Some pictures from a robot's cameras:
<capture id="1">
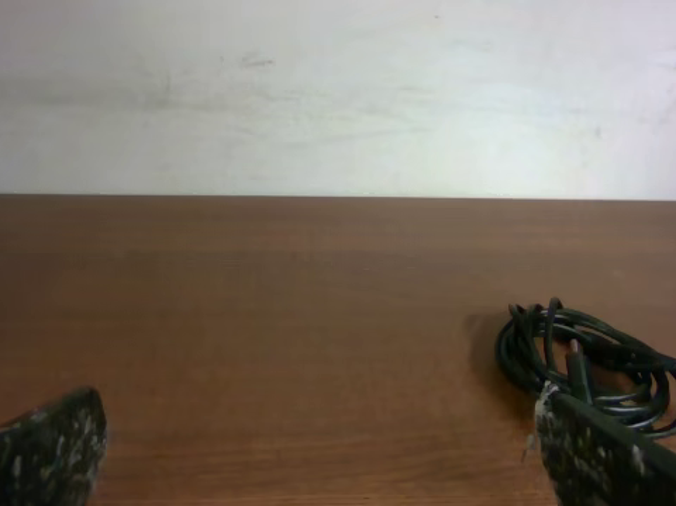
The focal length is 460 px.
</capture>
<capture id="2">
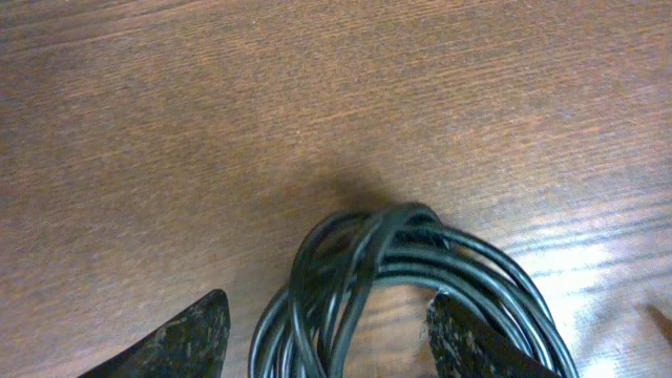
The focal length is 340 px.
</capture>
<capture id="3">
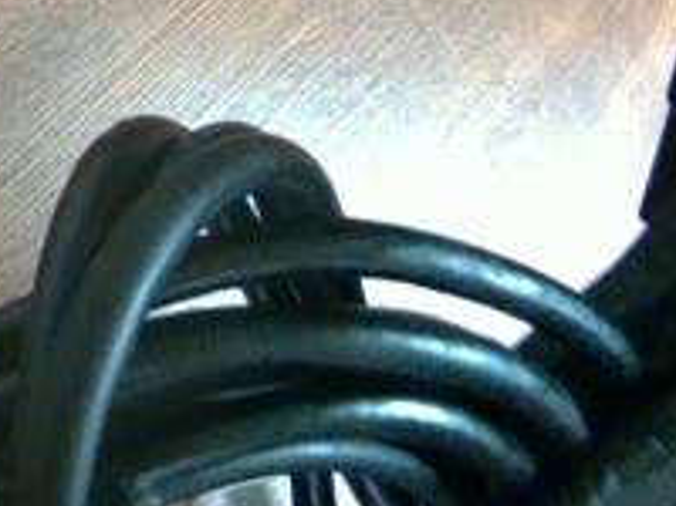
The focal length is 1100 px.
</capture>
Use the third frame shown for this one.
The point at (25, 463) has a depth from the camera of 8.5 centimetres.
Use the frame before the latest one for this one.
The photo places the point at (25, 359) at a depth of 15.1 centimetres.
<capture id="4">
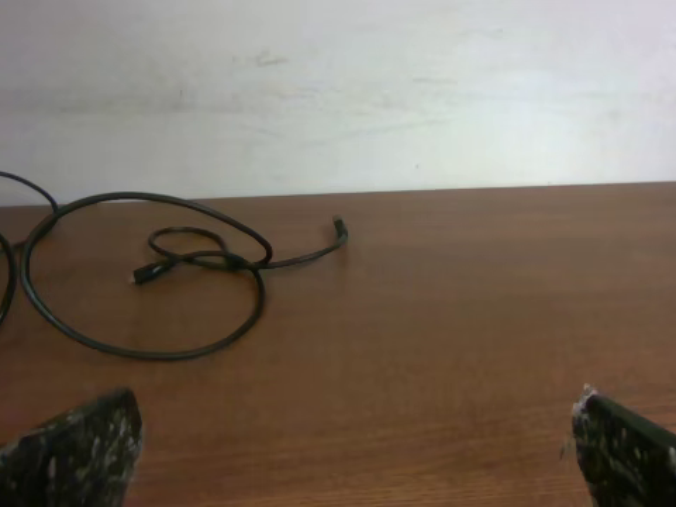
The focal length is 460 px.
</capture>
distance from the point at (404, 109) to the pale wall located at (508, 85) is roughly 13.6 centimetres
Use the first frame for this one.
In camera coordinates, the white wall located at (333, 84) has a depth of 56.6 centimetres.
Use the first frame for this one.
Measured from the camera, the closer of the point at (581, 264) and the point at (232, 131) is the point at (581, 264).
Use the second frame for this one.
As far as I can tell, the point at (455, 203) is 15.5 centimetres from the camera.
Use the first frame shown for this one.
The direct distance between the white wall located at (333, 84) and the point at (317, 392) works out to 39.1 centimetres.
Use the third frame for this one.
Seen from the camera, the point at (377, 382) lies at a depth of 12.0 centimetres.
